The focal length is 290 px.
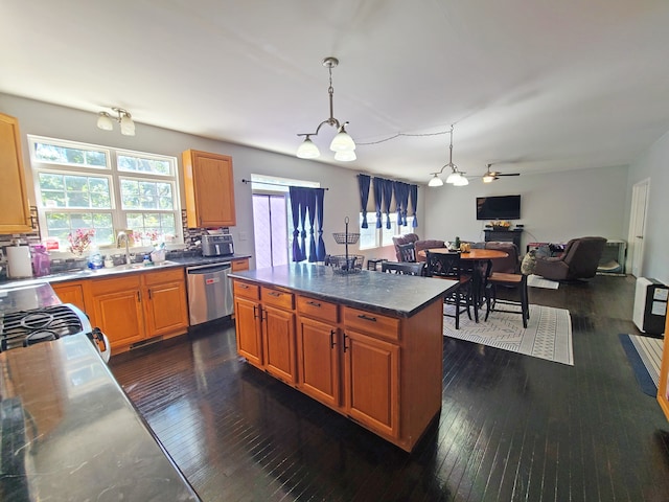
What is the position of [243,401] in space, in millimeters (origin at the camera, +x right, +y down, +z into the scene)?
(-697, 1142, 2211)

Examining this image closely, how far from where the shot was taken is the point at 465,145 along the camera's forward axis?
476cm

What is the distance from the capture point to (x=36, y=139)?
2.88m

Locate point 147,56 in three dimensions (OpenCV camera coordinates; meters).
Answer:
(-1.35, -1.40, 2.10)

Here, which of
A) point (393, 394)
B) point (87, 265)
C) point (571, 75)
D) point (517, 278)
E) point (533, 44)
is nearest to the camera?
point (393, 394)

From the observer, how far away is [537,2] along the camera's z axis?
1.63m

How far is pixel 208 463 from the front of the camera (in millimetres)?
1653

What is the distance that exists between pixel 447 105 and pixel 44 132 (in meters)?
4.08

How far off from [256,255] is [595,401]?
4.31 metres

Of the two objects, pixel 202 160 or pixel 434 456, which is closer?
pixel 434 456

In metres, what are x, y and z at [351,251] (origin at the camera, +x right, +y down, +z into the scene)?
(0.41, 0.01, 6.89)

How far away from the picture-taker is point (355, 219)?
6895mm

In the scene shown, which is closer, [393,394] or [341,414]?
[393,394]

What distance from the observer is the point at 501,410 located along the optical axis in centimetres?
206

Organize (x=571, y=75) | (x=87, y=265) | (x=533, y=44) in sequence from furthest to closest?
(x=87, y=265), (x=571, y=75), (x=533, y=44)

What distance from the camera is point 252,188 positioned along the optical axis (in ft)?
15.3

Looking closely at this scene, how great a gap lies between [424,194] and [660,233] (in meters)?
5.96

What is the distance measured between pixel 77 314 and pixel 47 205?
7.36ft

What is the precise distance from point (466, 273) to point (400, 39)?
3.00m

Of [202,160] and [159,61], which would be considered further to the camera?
[202,160]

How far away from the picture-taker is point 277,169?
5.01m

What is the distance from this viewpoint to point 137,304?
3092mm

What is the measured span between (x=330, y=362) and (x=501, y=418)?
1.23 metres
